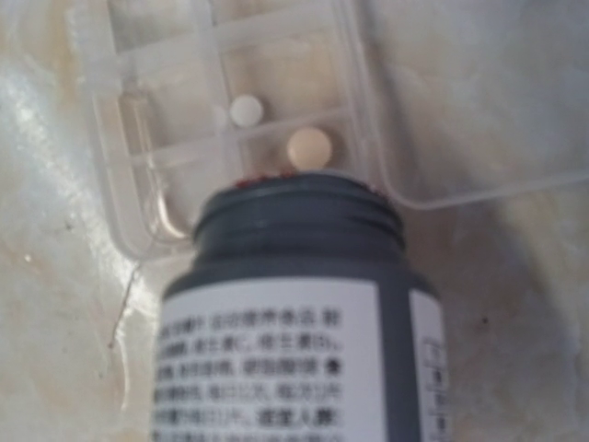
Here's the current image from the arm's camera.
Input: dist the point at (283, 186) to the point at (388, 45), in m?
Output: roughly 0.066 metres
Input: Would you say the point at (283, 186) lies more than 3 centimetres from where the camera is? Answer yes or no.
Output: Yes
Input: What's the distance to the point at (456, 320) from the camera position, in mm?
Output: That's 127 millimetres.
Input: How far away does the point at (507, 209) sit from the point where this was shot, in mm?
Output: Around 123 millimetres.
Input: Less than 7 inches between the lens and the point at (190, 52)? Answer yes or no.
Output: Yes
